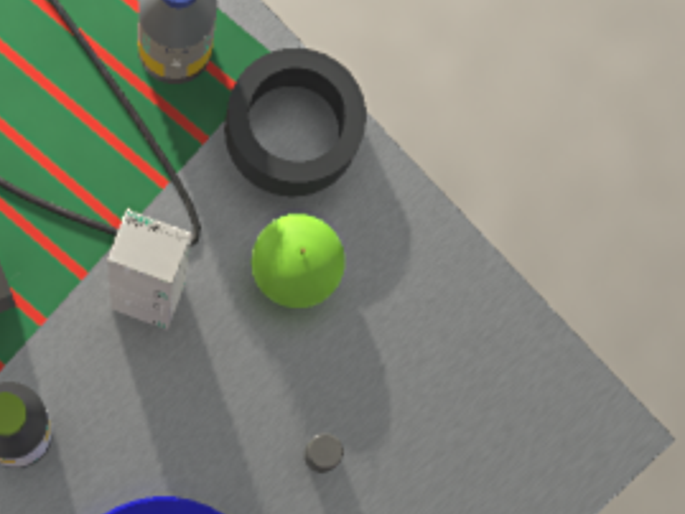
The distance between the lens and the spot at [322, 176] is 4.5 feet.
The distance from the bottle at pixel [176, 24] to the spot at [462, 220] is 0.9 feet.
In the depth comparison of the spot at [462, 220] and the spot at [385, 97], the closer one is the spot at [462, 220].
The spot at [645, 438] and the spot at [352, 39] sit about 3.6 feet from each other.
The depth of the bottle at pixel [176, 24] is 4.3 feet.
The camera's distance to the spot at [352, 39] is greater than its distance to the spot at [327, 286] by 3.4 feet.
From the viewpoint of this photo, the spot at [82, 90] is 4.6 feet away.
The spot at [645, 438] has a depth from the camera of 4.6 feet.
